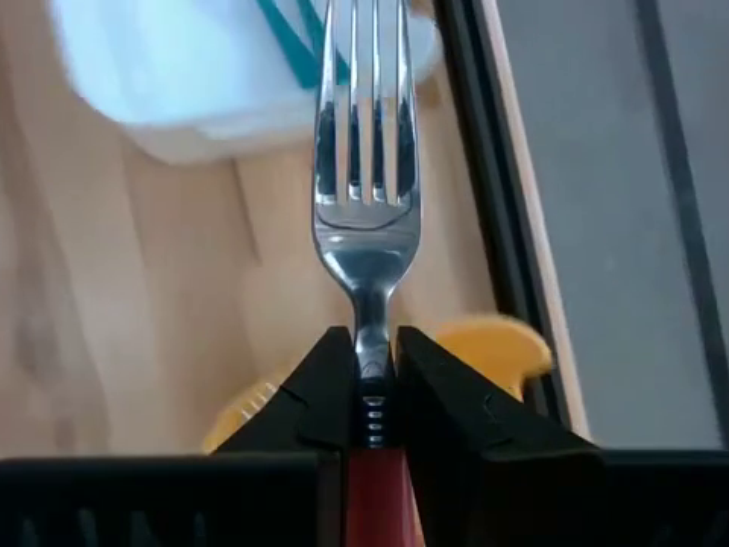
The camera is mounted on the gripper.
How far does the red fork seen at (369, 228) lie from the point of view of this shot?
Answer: 10.2 centimetres
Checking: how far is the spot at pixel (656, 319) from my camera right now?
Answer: 135.6 centimetres
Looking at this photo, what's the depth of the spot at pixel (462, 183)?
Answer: 28.6 centimetres
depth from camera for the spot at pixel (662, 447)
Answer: 133.4 centimetres
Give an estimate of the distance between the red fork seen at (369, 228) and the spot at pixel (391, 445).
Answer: 4.3 centimetres
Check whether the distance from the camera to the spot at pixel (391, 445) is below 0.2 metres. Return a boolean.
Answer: true
